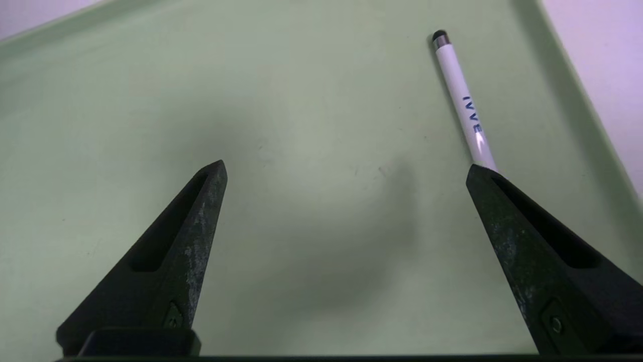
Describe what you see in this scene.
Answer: Two dark gripper fingers reach in from the bottom corners over a pale green, tray-like surface. A white pen-like object with a dark tip and dark lettering lies on the right side, partly hidden by the right finger. The rest of the surface is mostly empty, with a few faint marks.
Find the depth of the surface at (128,207).
Answer: That's 19 centimeters.
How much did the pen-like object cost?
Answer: I can't tell its price from the photo.
the depth at the surface at (68,269)?
Answer: Maybe 19 centimeters.
For this image, is the camera closer to the surface at (495,230) or not, when compared with the green tray at (301,76)?
Answer: Yes
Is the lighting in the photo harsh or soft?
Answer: The lighting is fairly soft, with diffuse shadows on the pale green surface.
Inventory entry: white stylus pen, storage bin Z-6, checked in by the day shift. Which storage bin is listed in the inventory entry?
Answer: The entry lists storage bin Z-6.
